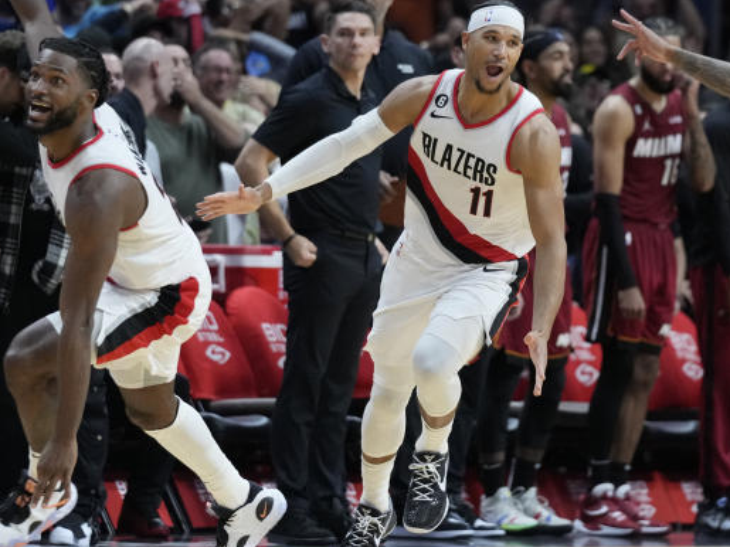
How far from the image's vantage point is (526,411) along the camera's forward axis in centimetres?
2112

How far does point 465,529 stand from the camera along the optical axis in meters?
20.3

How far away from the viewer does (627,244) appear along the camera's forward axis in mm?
21174

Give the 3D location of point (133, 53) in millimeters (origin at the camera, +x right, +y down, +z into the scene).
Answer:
(-1162, -1108, 20075)

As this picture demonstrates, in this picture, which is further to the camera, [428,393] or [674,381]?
[674,381]

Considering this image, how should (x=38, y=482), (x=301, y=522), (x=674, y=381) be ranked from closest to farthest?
(x=38, y=482)
(x=301, y=522)
(x=674, y=381)

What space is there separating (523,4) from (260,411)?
39.9 ft

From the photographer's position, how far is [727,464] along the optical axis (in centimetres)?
2175

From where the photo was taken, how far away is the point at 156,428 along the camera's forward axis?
1493cm

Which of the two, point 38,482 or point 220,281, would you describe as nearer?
point 38,482

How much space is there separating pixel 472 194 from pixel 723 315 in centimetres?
591

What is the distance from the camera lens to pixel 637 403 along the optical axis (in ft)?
69.8

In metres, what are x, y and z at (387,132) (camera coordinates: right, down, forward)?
(0.09, -0.56, 15.96)

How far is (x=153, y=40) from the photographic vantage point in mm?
20262

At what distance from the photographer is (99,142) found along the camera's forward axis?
14284 millimetres

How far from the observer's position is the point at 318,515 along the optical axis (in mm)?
19129

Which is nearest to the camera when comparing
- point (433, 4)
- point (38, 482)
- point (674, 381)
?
point (38, 482)

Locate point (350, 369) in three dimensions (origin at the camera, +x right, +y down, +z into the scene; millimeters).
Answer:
(-68, 459, 19127)

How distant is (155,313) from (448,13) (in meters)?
15.0

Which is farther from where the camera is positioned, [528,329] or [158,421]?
[528,329]

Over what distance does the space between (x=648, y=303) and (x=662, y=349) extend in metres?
0.60

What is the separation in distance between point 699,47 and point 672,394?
25.5ft

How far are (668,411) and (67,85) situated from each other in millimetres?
9103
